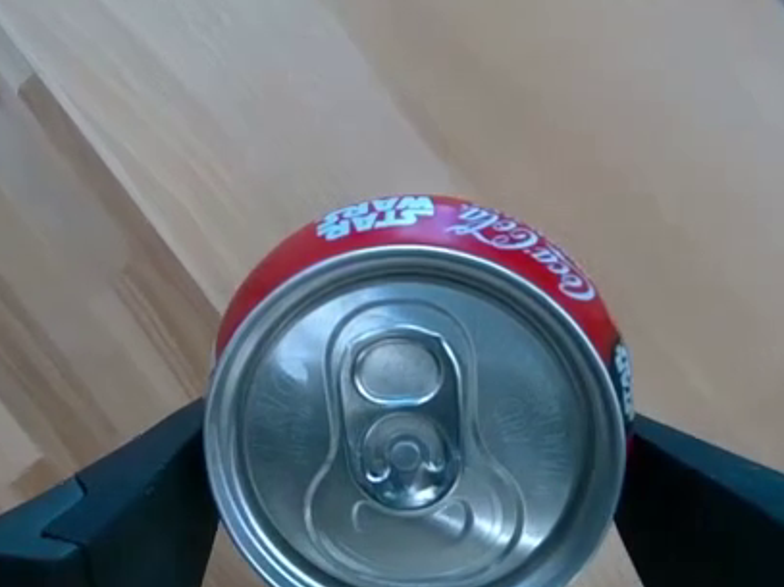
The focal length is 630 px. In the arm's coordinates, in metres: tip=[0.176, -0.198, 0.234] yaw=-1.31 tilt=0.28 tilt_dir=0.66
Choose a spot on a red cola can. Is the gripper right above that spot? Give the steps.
Red cola can: pixel (413, 430)
Spot straight below the gripper: (429, 428)
Offset right in the picture ≈ -0.001 m
Offset up in the picture ≈ 0.007 m
Picture right, in the arm's axes = (cos(yaw), sin(yaw)) = (cos(-1.31), sin(-1.31)) = (0.258, -0.966)
Picture up, in the arm's axes = (-sin(yaw), cos(yaw)) = (0.966, 0.258)
Move = offset right × picture right + offset up × picture up = -0.001 × (0.258, -0.966) + 0.007 × (0.966, 0.258) = (0.007, 0.003) m
New position = tip + move = (0.176, -0.198) + (0.007, 0.003) = (0.183, -0.195) m
Length of the move = √(0.007² + 0.003²) = 0.008 m
Lined up (within 0.02 m)? 0.008 < 0.02, so yes
